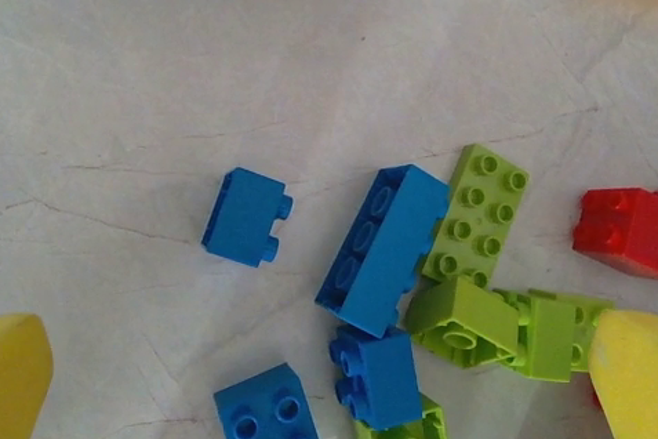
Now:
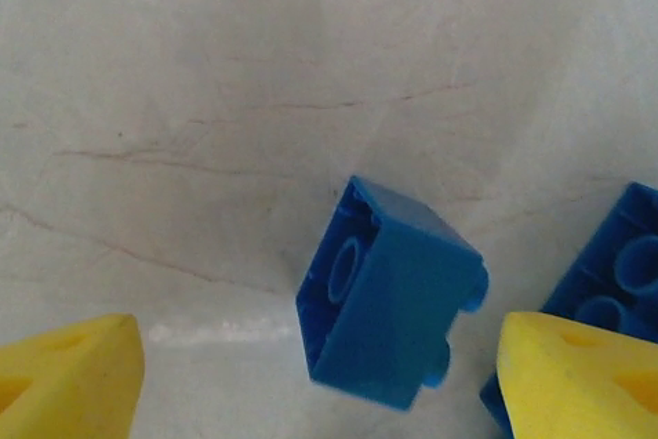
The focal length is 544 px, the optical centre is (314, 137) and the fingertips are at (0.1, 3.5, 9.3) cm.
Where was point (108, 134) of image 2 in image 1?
[92, 156]
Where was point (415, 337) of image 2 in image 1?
[255, 229]
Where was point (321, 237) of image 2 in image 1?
[212, 208]
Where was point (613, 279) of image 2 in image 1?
[370, 213]
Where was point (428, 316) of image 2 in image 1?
[260, 216]
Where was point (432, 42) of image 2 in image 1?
[262, 101]
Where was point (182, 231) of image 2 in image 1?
[134, 208]
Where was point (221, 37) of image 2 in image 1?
[152, 104]
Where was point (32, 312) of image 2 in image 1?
[44, 262]
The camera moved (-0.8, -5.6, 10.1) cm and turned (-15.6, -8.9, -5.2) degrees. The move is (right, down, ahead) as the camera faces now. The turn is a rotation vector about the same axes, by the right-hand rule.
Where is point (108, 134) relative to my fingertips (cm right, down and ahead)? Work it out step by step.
Match in image 1: (92, 156)
Lens distortion: small
With the camera's turn undone = (92, 156) rotated by (15.6, 8.9, 5.2) degrees = (186, -8)
Shift in y = -8 - 134 = -142 px
Pixels from centre = -8 - 137 = -145 px
Depth = (focal length * move down - pixels from centre * move ahead) / shift = (544 * (-5.6) - (-145) * 10.1) / (-142) = (-3046.4 - (-1464.5)) / (-142) = -1581.9 / (-142) = 11.1 cm
Right of the camera = (x - centre x) * depth / focal length = (108 - 314) * 11.1 / 544 = -4.2 cm
Down from the camera = (y - centre y) * depth / focal length = (134 - 137) * 11.1 / 544 = -0.1 cm
Offset = (right, down, depth) - fingertips = (-4.2, -0.1, 11.1) - (0.1, 3.5, 9.3) = (-4.3, -3.6, 1.8) cm
Between the fingers? no
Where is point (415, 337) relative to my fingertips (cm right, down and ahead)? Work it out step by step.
Match in image 1: (255, 229)
Lens distortion: small
With the camera's turn undone = (255, 229) rotated by (15.6, 8.9, 5.2) degrees = (339, 78)
Shift in y = 78 - 337 = -259 px
Pixels from centre = 78 - 137 = -59 px
Depth = (focal length * move down - pixels from centre * move ahead) / shift = (544 * (-5.6) - (-59) * 10.1) / (-259) = (-3046.4 - (-595.9)) / (-259) = -2450.5 / (-259) = 9.5 cm
Right of the camera = (x - centre x) * depth / focal length = (415 - 314) * 9.5 / 544 = 1.8 cm
Down from the camera = (y - centre y) * depth / focal length = (337 - 137) * 9.5 / 544 = 3.5 cm
Offset = (right, down, depth) - fingertips = (1.8, 3.5, 9.5) - (0.1, 3.5, 9.3) = (1.7, 0.0, 0.2) cm
Between the fingers? yes
